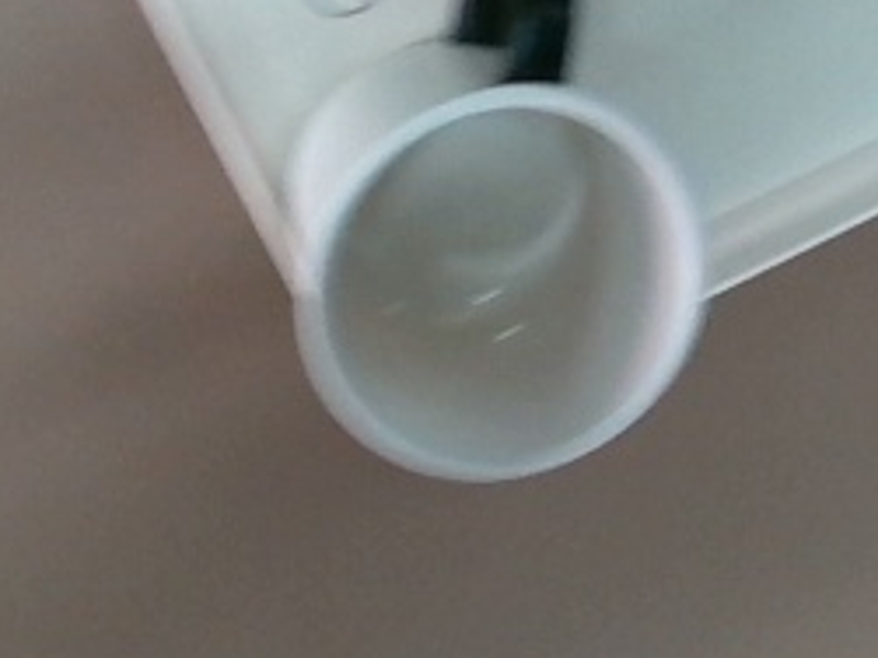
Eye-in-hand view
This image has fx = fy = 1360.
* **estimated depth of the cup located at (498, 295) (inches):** 15.6
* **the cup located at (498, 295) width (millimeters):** 89
